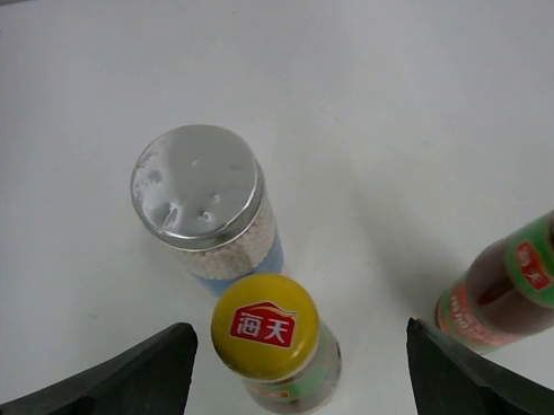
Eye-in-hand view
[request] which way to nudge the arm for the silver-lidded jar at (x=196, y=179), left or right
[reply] Left.
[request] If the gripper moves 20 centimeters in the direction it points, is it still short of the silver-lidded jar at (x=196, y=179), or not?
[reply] No
